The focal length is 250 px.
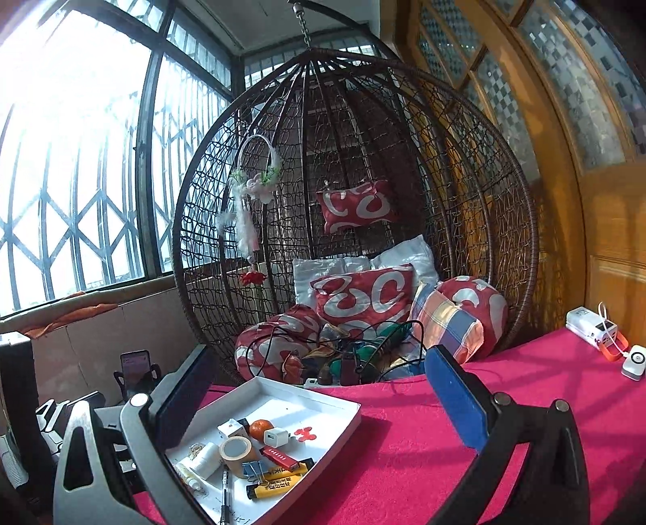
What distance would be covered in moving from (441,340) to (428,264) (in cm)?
42.6

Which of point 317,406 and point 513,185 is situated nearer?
point 317,406

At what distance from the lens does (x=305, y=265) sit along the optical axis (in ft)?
3.350

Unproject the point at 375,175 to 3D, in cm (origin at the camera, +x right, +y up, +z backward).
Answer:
(23.0, 40.8, -97.6)

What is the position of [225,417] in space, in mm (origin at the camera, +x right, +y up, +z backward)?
(-188, -285, -401)

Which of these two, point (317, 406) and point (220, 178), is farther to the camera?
point (220, 178)

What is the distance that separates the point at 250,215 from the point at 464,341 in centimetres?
65.0

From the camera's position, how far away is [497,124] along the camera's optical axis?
0.555m

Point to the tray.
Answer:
(343, 424)

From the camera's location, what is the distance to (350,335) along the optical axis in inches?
32.30

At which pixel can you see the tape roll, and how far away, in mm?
[238, 451], 270 mm

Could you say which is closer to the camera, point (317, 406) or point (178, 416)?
point (178, 416)

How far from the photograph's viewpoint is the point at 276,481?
9.26 inches

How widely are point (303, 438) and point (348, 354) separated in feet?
0.739

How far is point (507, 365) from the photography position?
357mm

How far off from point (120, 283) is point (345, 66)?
39.74 inches

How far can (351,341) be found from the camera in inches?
31.45

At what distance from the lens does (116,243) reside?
69.3 centimetres

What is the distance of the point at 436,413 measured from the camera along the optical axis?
0.322 meters

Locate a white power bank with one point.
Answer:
[594, 325]
